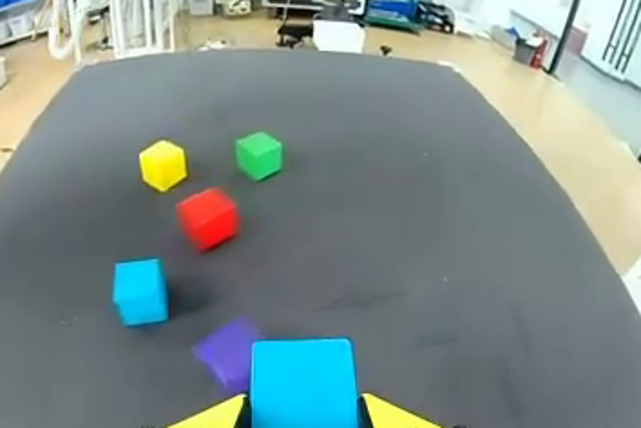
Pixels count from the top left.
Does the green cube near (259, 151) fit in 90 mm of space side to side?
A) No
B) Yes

B

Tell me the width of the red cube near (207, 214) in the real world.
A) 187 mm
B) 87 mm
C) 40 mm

C

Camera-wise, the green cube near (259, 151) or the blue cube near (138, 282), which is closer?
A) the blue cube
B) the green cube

A

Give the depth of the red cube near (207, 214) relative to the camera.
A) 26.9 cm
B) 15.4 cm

A

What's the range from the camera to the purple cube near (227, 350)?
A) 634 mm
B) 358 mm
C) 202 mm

C

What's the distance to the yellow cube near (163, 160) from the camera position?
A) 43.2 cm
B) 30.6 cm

B

